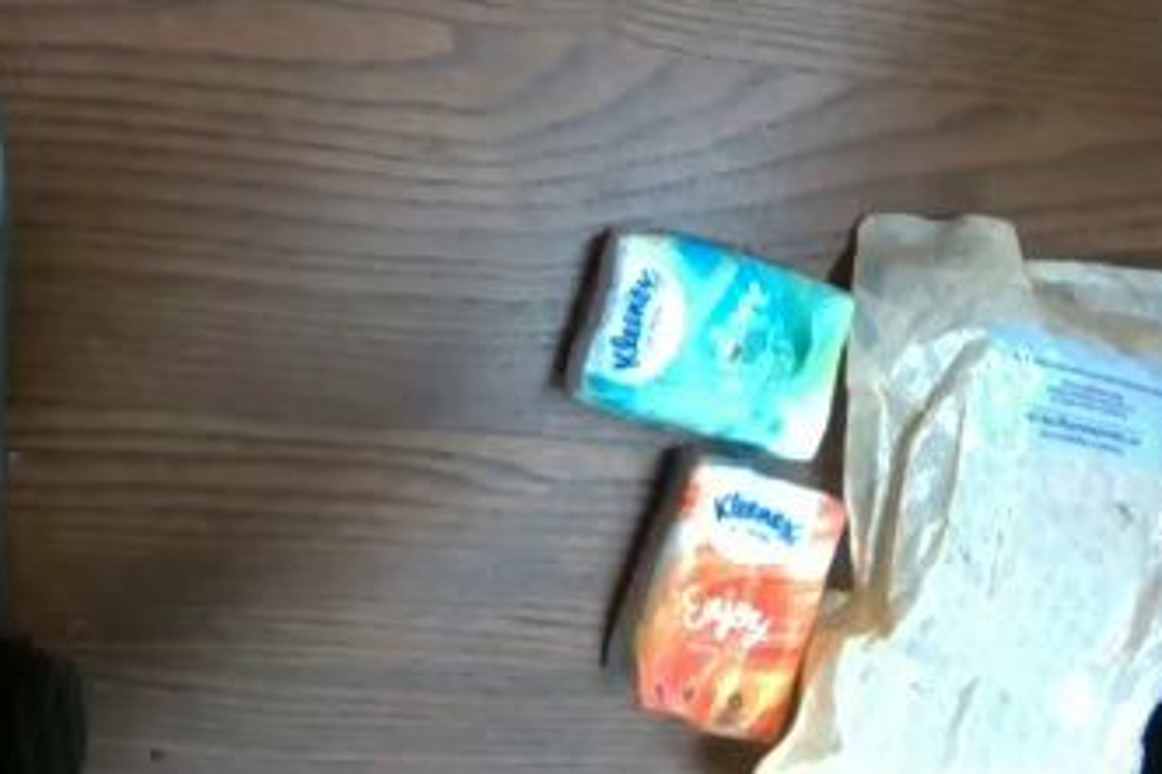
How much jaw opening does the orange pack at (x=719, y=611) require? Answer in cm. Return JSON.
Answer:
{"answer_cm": 5.4}
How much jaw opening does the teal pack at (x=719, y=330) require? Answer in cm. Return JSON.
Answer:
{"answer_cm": 7.4}
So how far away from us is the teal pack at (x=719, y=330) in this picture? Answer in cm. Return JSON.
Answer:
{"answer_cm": 32.8}
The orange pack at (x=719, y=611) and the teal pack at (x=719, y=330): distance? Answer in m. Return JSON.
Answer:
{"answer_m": 0.082}
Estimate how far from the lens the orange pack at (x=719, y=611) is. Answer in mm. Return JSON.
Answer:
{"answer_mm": 331}
